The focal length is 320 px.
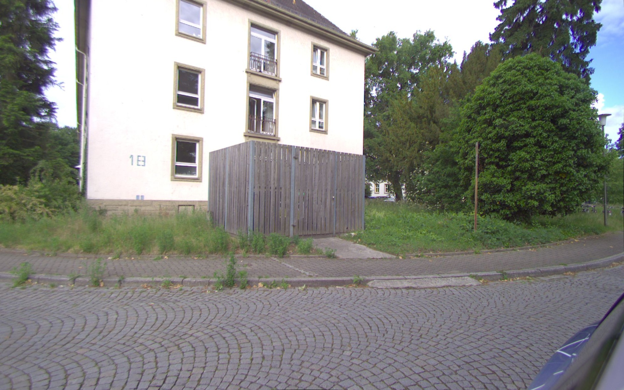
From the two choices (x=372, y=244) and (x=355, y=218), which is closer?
(x=372, y=244)

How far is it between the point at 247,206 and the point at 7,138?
41.6 ft

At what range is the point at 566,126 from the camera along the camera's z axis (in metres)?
11.5

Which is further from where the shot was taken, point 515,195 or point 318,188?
point 515,195

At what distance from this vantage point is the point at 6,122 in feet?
36.8

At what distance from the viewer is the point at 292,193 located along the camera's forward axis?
8.91 meters

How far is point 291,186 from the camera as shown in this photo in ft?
29.1

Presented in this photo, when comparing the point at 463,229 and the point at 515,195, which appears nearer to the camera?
the point at 463,229

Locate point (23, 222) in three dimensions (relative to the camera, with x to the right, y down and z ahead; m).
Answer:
(-8.58, 0.90, 9.72)

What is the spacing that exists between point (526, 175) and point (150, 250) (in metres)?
12.8

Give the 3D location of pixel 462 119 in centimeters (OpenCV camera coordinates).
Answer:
(700, -311, 1455)

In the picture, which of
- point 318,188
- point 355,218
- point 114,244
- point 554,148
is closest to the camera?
point 114,244

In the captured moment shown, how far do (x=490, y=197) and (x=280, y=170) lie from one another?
28.9 ft

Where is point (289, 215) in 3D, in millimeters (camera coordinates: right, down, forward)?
(-513, 654, 8837)

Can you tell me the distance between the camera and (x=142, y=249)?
23.9ft

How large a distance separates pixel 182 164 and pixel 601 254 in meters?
16.6

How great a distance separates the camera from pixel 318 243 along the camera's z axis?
8.58m

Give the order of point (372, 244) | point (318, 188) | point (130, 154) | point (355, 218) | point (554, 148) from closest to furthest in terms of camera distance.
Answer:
point (372, 244) → point (318, 188) → point (355, 218) → point (554, 148) → point (130, 154)

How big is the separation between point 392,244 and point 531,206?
7302 mm

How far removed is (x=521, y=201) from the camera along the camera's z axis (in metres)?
12.1

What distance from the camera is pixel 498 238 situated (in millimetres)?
9538

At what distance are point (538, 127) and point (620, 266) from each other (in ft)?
18.6

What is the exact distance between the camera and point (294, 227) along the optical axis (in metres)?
8.92
